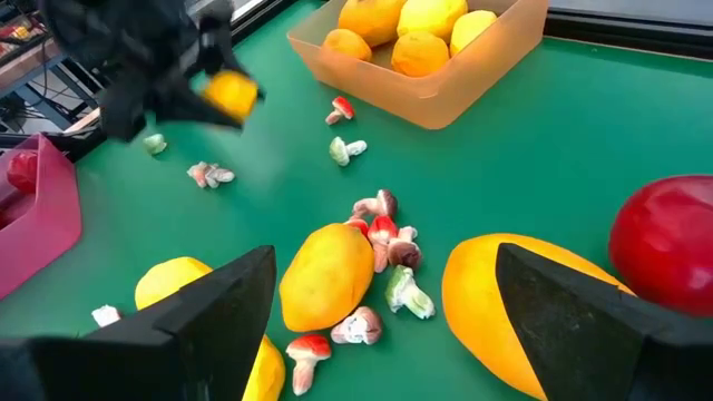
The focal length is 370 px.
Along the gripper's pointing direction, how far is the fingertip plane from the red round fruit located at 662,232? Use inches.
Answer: 2.6
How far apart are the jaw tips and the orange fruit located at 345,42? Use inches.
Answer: 14.5
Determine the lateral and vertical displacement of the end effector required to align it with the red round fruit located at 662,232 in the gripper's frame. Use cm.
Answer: 14.1 right, 2.3 down
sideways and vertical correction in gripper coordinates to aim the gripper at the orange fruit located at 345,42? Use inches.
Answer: 0.9 left, 3.0 up
